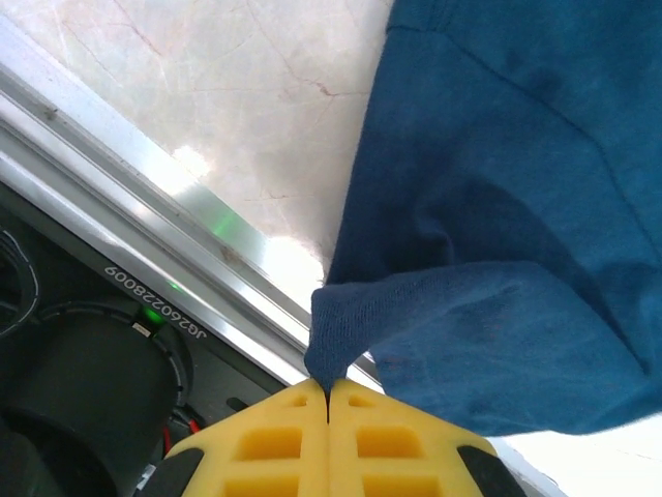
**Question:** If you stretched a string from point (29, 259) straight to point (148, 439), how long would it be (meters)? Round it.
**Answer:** 0.09 meters

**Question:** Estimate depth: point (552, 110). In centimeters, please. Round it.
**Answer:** 14 centimeters

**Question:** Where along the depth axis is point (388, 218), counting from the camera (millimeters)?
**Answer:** 152 millimeters

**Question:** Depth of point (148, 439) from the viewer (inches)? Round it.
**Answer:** 5 inches

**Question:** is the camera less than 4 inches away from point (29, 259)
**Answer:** nope

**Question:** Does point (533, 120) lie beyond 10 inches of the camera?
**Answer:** nope

